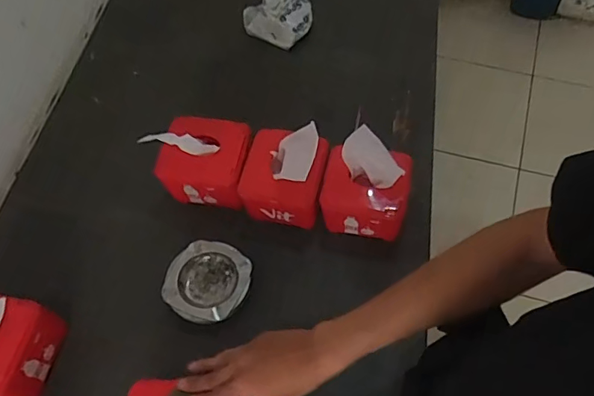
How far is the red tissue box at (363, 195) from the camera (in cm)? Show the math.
Endpoints: (364, 125), (364, 238)
Physical span ≈ 17.3 cm
Span in the image = 238 − 125 = 113 px
Focal length ≈ 470 px
Depth = focal length × physical span / span in the image = 470 × 17.3 / 113 = 72.0 cm
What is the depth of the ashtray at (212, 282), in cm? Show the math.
Endpoints: (162, 282), (251, 282)
Physical span ≈ 13.1 cm
Span in the image = 251 − 162 = 89 px
Depth = focal length × physical span / span in the image = 470 × 13.1 / 89 = 69.2 cm
